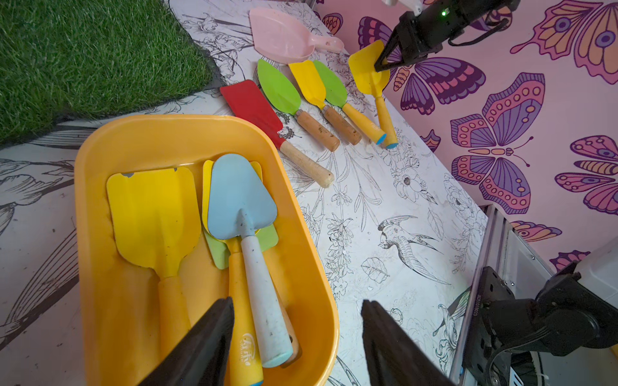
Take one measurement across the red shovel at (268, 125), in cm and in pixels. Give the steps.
Physical size ≈ 17.7 cm
Edges: (233, 84), (314, 180)
Size in pixels = √((314 - 233)² + (180 - 84)²) = 126 px
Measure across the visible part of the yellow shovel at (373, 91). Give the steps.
Physical size ≈ 19.0 cm
Edges: (364, 47), (385, 146)
Size in pixels = √((385 - 364)² + (146 - 47)²) = 101 px
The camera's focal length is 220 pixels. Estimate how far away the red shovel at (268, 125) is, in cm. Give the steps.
Depth = focal length × physical size / size in pixels = 220 × 17.7 / 126 = 30.9 cm
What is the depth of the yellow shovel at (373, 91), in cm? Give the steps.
Depth = focal length × physical size / size in pixels = 220 × 19.0 / 101 = 41.4 cm
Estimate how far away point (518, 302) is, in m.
0.318
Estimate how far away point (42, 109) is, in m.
0.189
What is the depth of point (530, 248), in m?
0.516
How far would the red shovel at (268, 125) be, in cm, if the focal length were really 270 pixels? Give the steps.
Depth = focal length × physical size / size in pixels = 270 × 17.7 / 126 = 37.9 cm
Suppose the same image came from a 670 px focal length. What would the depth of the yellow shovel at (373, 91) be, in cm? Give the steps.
Depth = focal length × physical size / size in pixels = 670 × 19.0 / 101 = 126.0 cm
